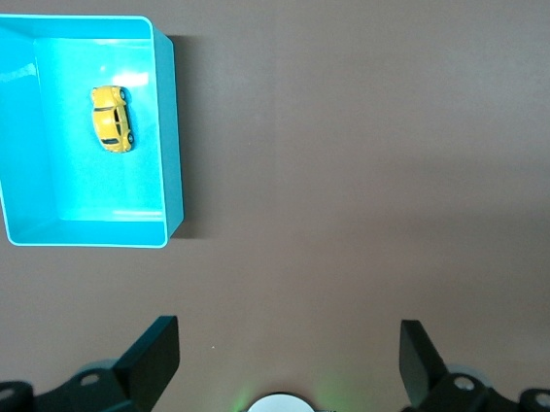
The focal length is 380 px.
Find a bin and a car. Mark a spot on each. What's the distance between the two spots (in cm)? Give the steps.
Bin: at (173, 125), depth ~ 59.4 cm
Car: at (112, 119), depth ~ 57.9 cm
Gap across the image ~ 9.0 cm
Depth gap = 59.4 - 57.9 = 1.5 cm
Total distance = sqrt(gap across the image**2 + depth gap**2) = sqrt(9.0**2 + 1.5**2) = 9.1 cm
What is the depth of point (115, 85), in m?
0.60
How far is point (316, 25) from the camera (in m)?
0.58
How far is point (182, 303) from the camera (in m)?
0.69
